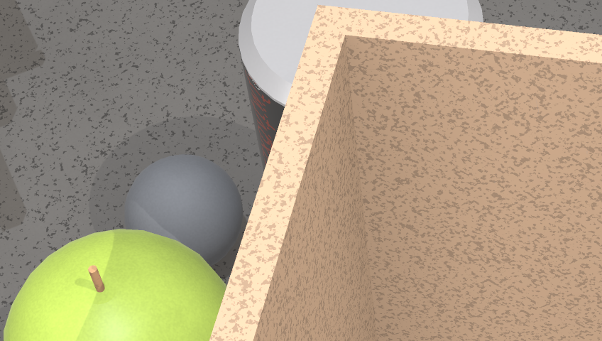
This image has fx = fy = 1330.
Operator: The ball @ <187, 204> — depth?
(A) 199 millimetres
(B) 429 millimetres
(C) 92 millimetres
(D) 926 millimetres
Robot: (B) 429 millimetres
Operator: Estimate the distance from the camera to the spot at pixel <290, 187>.
(A) 262 millimetres
(B) 119 millimetres
Robot: (A) 262 millimetres
Operator: What's farther from the viewpoint: the spot at pixel <201, 298> or the spot at pixel <518, 247>?
(A) the spot at pixel <518, 247>
(B) the spot at pixel <201, 298>
Robot: (B) the spot at pixel <201, 298>
Operator: What distance separates the ball @ <187, 204> from the spot at pixel <84, 30>?
(A) 82 millimetres
(B) 135 millimetres
Robot: (B) 135 millimetres
Operator: Estimate how far from the lens the spot at pixel <177, 216> is.
(A) 429 millimetres
(B) 1272 millimetres
(C) 738 millimetres
Robot: (A) 429 millimetres
Operator: How far away does the spot at pixel <395, 6> sit from the point where this was shot?
(A) 857 millimetres
(B) 1330 millimetres
(C) 552 millimetres
(D) 356 millimetres
Robot: (D) 356 millimetres
Operator: How far does the camera sit from the spot at pixel <80, 162>?
(A) 227 millimetres
(B) 493 millimetres
Robot: (B) 493 millimetres
Operator: Quick one: depth of the spot at pixel <84, 30>?
(A) 315 millimetres
(B) 534 millimetres
(C) 906 millimetres
Robot: (B) 534 millimetres
